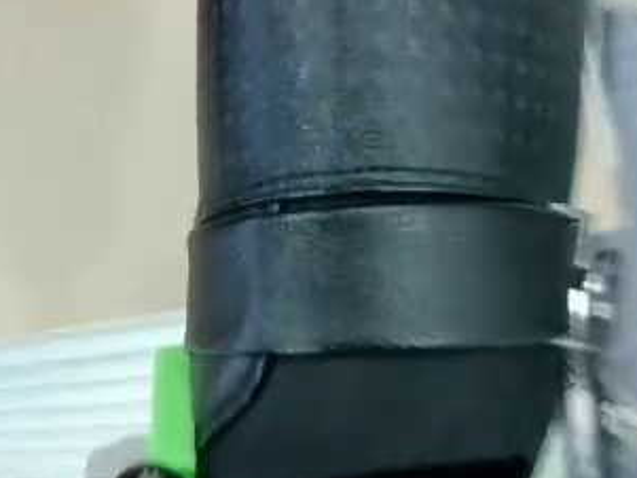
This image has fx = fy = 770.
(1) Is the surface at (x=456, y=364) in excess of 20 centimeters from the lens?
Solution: No
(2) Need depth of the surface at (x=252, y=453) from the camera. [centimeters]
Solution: 10.6 centimeters
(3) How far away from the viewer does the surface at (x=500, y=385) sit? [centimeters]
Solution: 10.4 centimeters
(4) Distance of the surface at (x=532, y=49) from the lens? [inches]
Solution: 4.2 inches
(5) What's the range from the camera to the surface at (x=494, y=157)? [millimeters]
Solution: 104 millimeters
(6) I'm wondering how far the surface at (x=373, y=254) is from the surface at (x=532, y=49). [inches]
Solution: 1.5 inches
